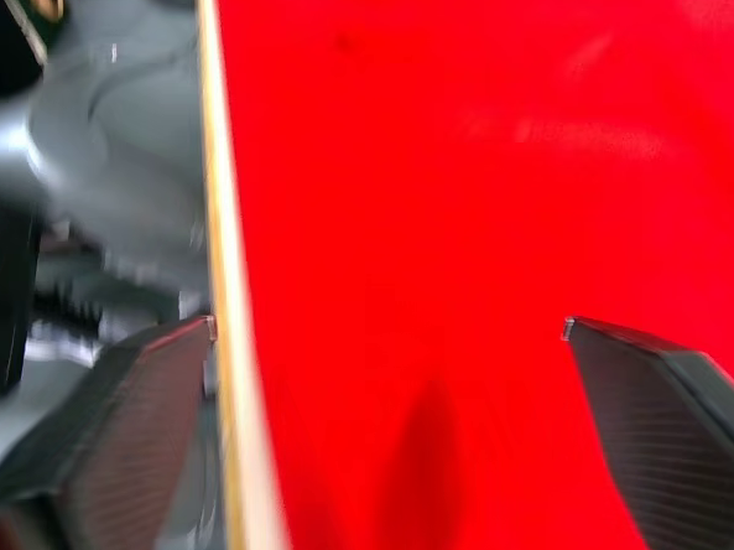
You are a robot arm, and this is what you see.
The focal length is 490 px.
How far is the surface at <95, 161> from me, looking through this camera, in centimetres?
=> approximately 33.0 centimeters
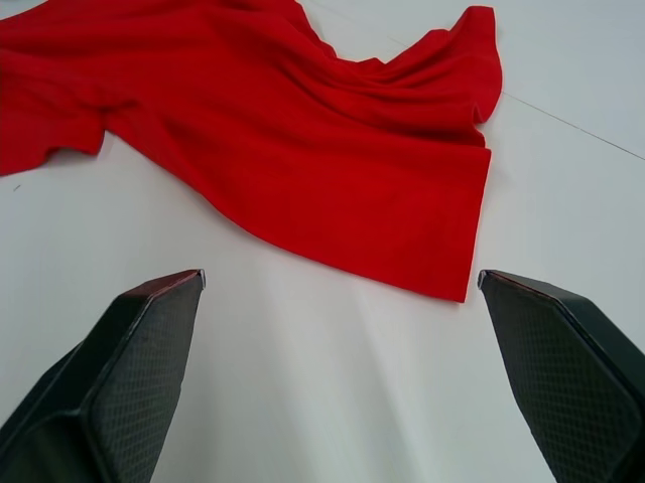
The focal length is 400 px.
How far is the surface at <125, 316> from me, looking through this camera, in centimetres?
=> approximately 6.8 centimeters
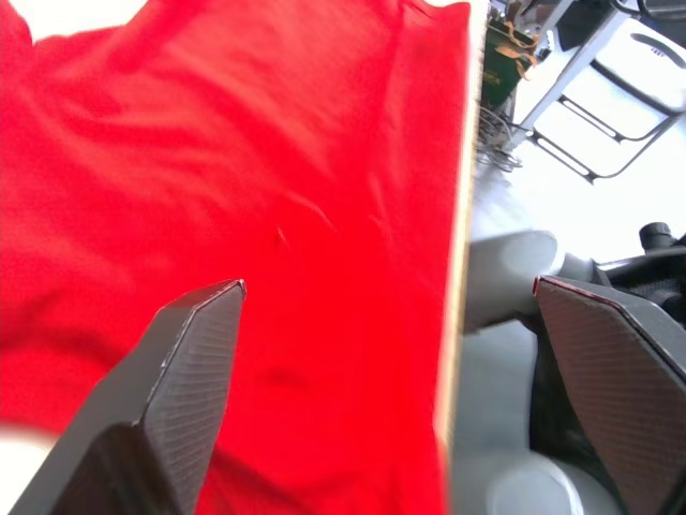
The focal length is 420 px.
How far is the surface at <620, 472> from me, looking through this camera, in centimetres?
=> approximately 7.1 centimeters
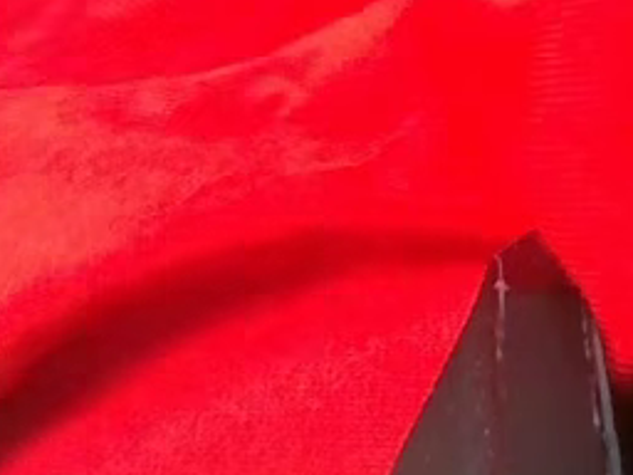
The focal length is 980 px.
How far is the surface at <401, 256> from me, looking through this camera, in centimetres?
=> approximately 10.1 centimeters
